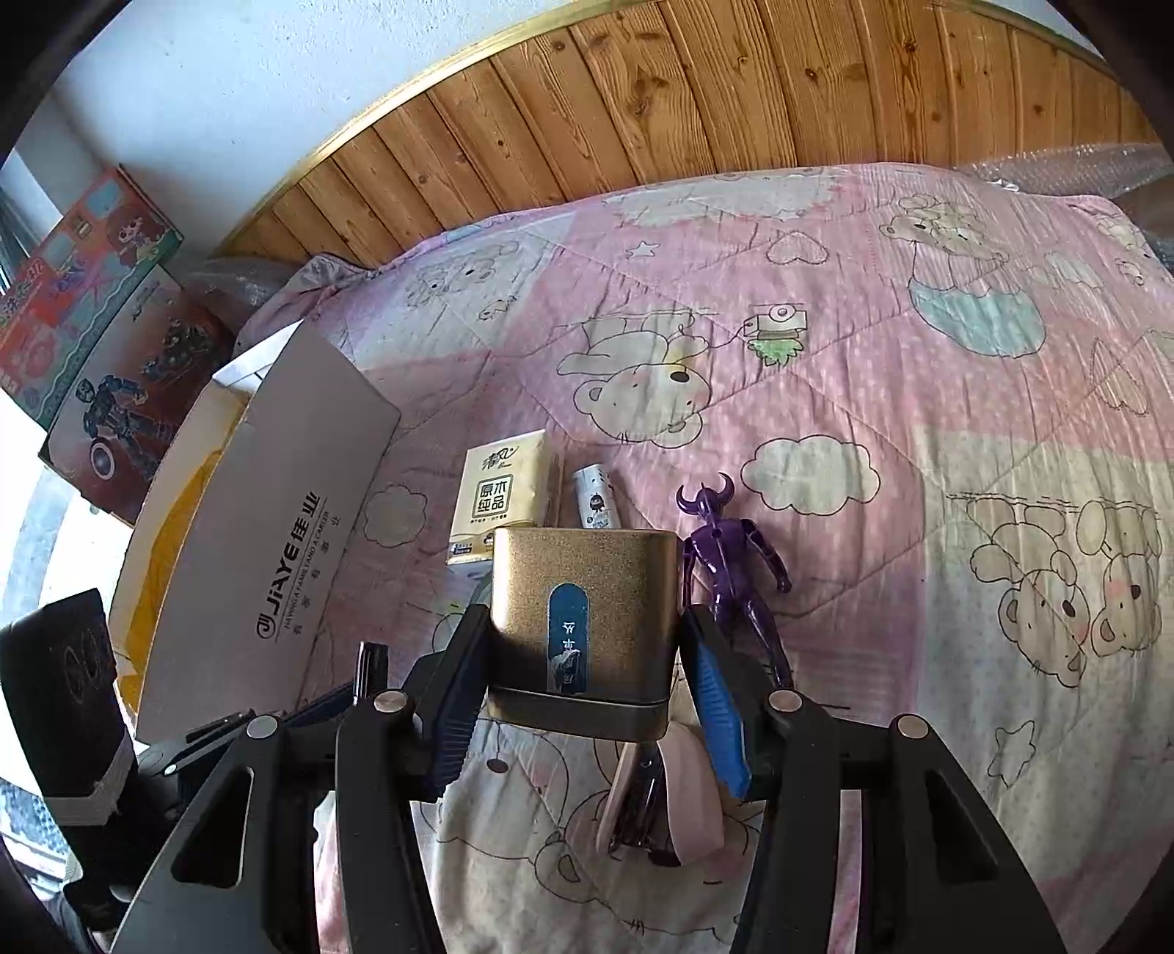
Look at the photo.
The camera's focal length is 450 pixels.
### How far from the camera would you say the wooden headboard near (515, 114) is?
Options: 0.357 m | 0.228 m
0.357 m

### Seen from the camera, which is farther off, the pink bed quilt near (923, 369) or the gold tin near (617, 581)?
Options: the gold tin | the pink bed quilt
the pink bed quilt

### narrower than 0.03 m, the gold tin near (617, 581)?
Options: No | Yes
No

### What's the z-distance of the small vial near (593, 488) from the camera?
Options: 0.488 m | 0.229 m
0.229 m

